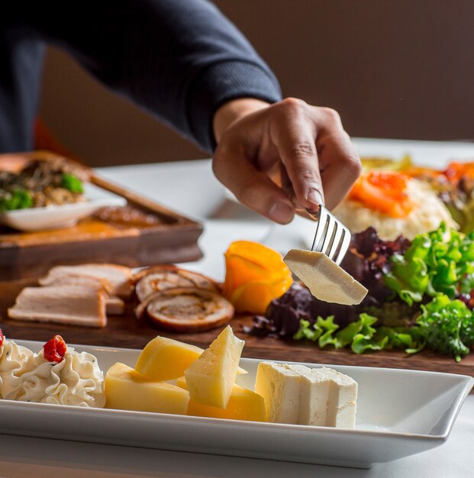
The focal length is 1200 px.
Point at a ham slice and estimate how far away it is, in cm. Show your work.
Position in the image: (61, 305)
Endpoints: (10, 308), (104, 306)
Apparent size = √((104 − 10)² + (308 − 306)²) = 94 px
True size ≈ 7.0 cm
Depth = focal length × true size / apparent size = 1200 × 7.0 / 94 = 89.4 cm
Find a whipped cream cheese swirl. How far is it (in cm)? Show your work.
Position in the image: (63, 380)
Endpoints: (21, 378), (103, 382)
Apparent size = √((103 − 21)² + (382 − 378)²) = 82 px
True size ≈ 4.8 cm
Depth = focal length × true size / apparent size = 1200 × 4.8 / 82 = 70.2 cm
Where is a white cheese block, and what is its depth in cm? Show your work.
Position in the image: (307, 395)
Endpoints: (255, 383), (356, 407)
Apparent size = √((356 − 255)² + (407 − 383)²) = 104 px
True size ≈ 6.0 cm
Depth = focal length × true size / apparent size = 1200 × 6.0 / 104 = 69.2 cm
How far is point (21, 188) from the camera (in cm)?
118.7
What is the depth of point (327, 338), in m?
0.848
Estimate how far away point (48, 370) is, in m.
0.717
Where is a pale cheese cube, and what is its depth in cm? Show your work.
Position in the image: (234, 407)
Endpoints: (189, 402), (264, 408)
Apparent size = √((264 − 189)² + (408 − 402)²) = 75 px
True size ≈ 4.4 cm
Depth = focal length × true size / apparent size = 1200 × 4.4 / 75 = 70.4 cm
